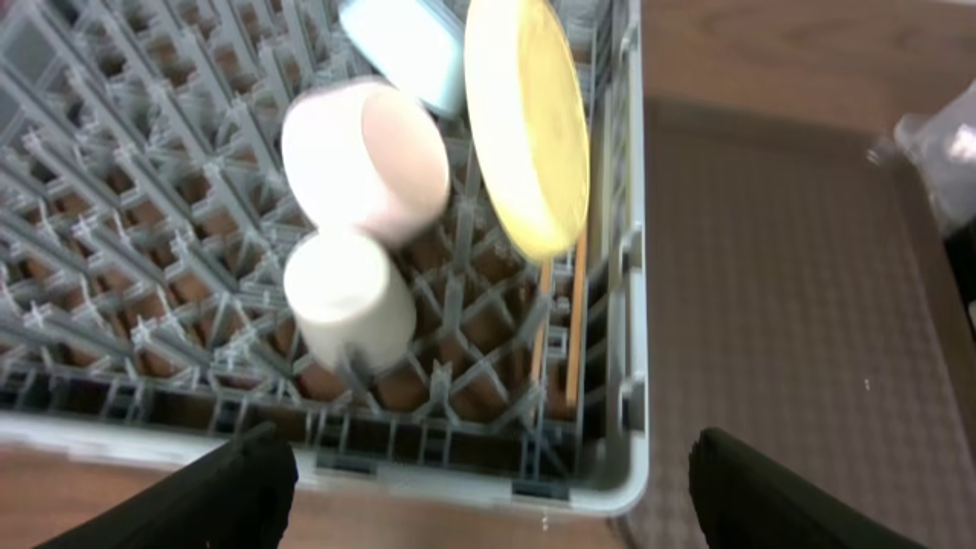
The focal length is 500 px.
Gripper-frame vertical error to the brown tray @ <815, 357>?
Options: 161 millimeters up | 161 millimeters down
161 millimeters down
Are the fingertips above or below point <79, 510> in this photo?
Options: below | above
above
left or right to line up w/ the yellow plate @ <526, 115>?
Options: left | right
right
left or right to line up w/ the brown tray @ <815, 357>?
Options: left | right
right
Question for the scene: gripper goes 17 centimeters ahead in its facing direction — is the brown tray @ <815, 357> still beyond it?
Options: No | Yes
Yes
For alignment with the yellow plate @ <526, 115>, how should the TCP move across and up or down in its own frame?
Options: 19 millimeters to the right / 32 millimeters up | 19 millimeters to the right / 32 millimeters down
19 millimeters to the right / 32 millimeters up
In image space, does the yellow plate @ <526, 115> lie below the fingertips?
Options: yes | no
no
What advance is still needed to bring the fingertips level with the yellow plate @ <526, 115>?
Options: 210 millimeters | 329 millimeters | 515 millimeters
210 millimeters
